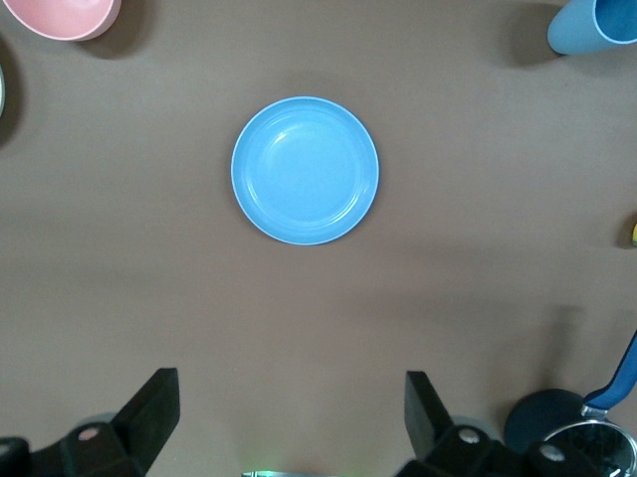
In the picture, does the path from the pink plate at <70, 20> to the blue plate at <304, 158> go down or up?

down

Relative to the blue plate at <304, 158>, tell me if the pink plate at <70, 20> is right or left in the image.

left

Quick check: is the blue plate at <304, 158> more than 10 cm wide? Reply YES or NO.

YES

